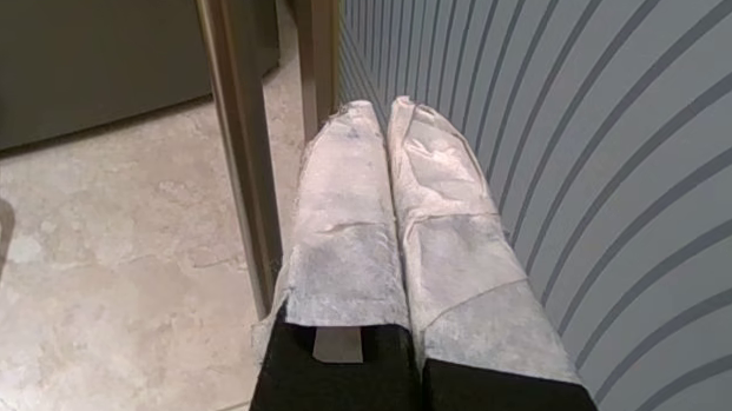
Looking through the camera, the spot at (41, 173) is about 88 centimeters away.
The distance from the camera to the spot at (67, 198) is 86 centimeters.
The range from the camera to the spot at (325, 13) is 44 centimeters.
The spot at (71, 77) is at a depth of 81 centimeters.
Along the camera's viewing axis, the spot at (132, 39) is 80 centimeters out.
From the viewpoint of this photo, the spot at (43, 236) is 83 centimeters away.
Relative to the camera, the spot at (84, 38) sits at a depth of 78 centimeters.
